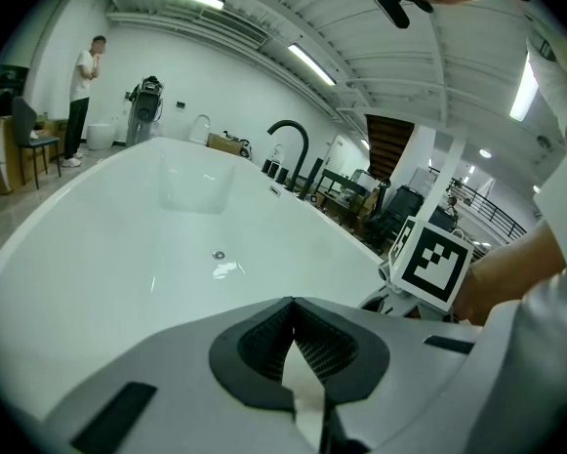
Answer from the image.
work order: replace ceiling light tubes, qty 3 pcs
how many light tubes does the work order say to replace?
3 pcs
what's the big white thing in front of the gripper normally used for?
it's a bathtub, so it's normally used for bathing in.
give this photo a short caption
gripper over an empty tub in a workshop
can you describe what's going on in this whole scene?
a gripper is held over the end of an empty white bathtub in a big indoor space with white walls and bright ceiling lights. a person in a white top and dark trousers stands near the wall on the left. chairs, boxes and other equipment are scattered around the background.
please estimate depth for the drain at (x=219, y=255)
I'd estimate 76.7 cm.
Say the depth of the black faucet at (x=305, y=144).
58.6 cm from the camera.
